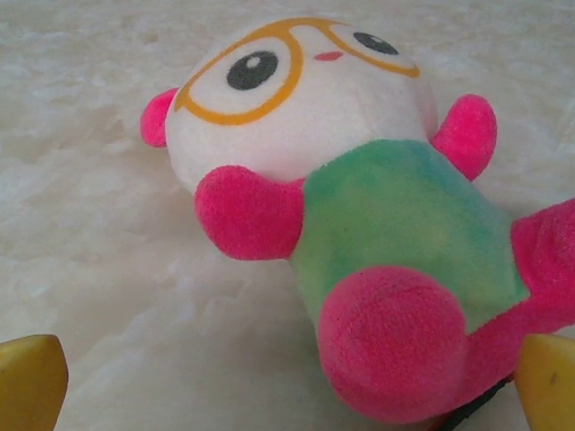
Input: how far sideways is the plush toy @ 316,158 from the tool tip
Report lengths in cm. Reply in plain English.
Output: The horizontal offset in the image from the tool tip to the plush toy @ 316,158 is 1.0 centimetres right.
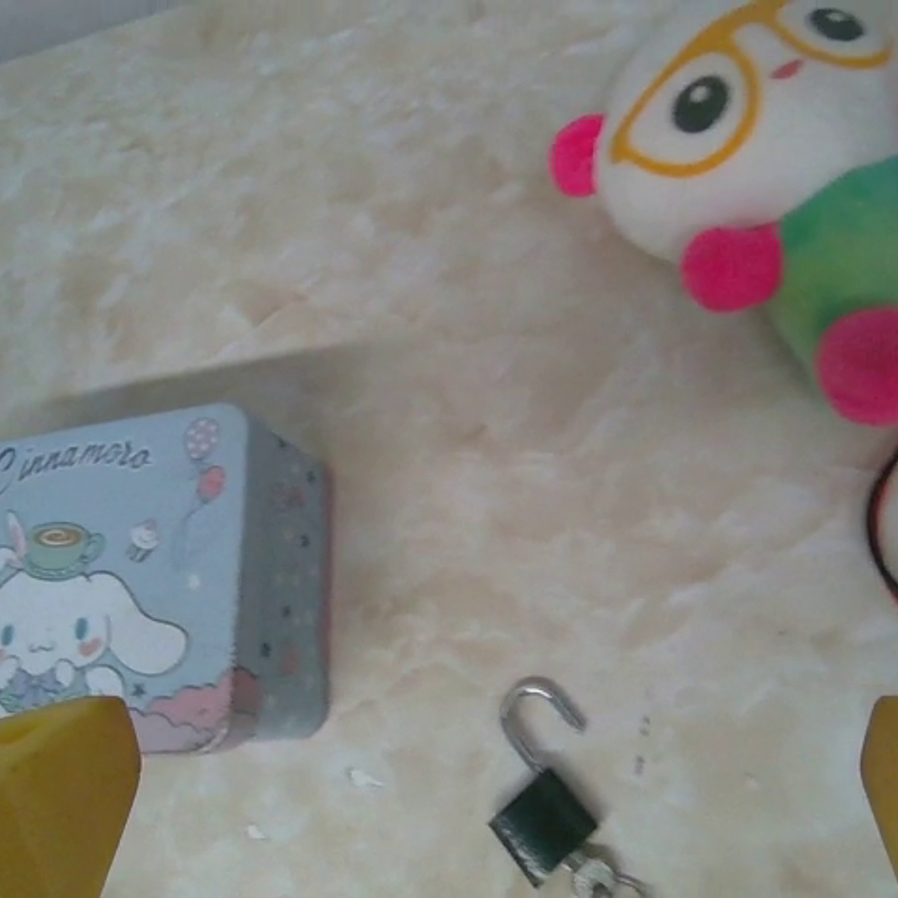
Input: how far sideways is the padlock @ 543,827 from the tool tip
Report lengths in cm. Reply in plain English.
Output: The horizontal offset in the image from the tool tip to the padlock @ 543,827 is 1.7 centimetres right.
